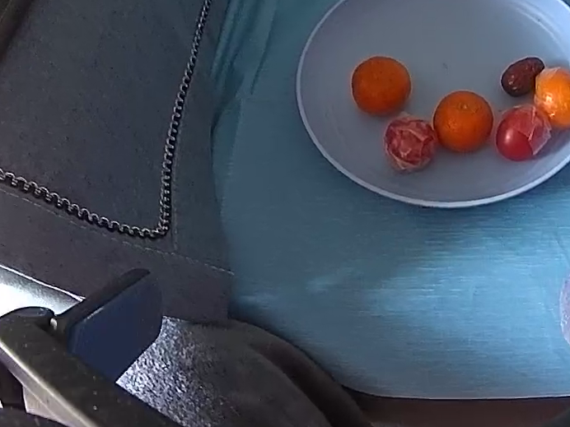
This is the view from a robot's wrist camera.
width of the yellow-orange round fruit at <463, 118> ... 3.6 cm
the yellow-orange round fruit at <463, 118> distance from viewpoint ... 36.1 cm
